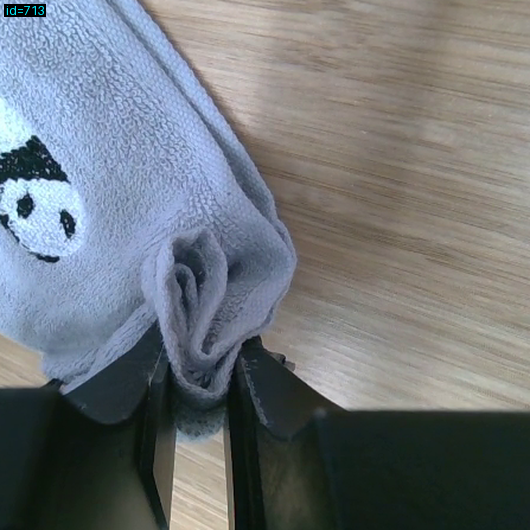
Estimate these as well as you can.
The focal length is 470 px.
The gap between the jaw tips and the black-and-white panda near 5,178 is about 8.0 cm.
